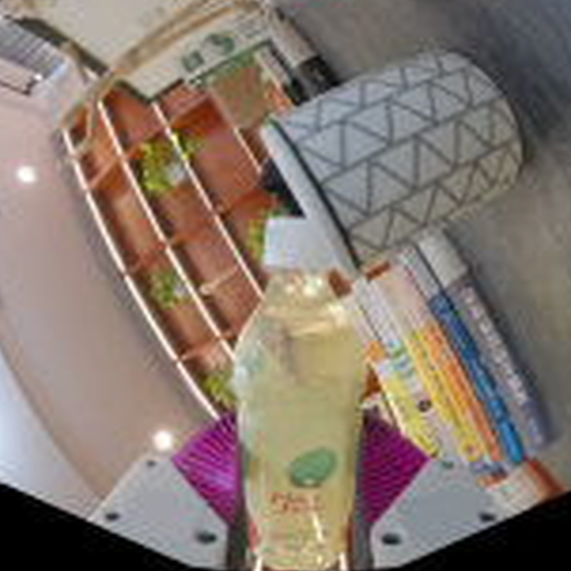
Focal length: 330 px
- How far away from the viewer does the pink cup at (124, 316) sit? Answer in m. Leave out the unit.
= Can't see any pink cup.
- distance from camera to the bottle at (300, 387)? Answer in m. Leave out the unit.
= 0.10
